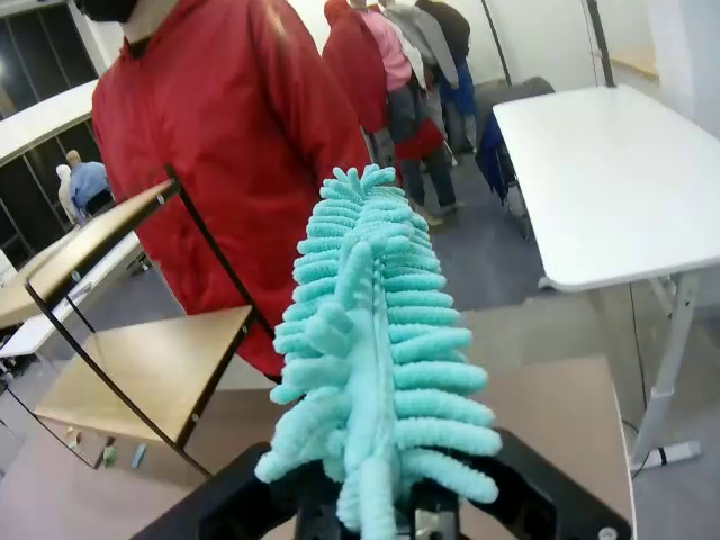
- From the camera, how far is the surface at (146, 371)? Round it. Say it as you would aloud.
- Forty-five centimetres
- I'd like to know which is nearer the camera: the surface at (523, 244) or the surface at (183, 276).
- The surface at (183, 276)
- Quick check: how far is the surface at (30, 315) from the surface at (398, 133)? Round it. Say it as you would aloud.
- Two hundred thirty-three centimetres
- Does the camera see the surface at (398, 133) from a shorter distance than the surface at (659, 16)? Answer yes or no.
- No
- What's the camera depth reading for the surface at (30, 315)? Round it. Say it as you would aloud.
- Twenty-six centimetres
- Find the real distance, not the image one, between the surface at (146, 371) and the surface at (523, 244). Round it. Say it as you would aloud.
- Two hundred seven centimetres
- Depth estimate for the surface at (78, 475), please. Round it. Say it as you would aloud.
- Fifty-seven centimetres
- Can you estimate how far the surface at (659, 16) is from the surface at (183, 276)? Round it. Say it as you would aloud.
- One hundred sixty-two centimetres
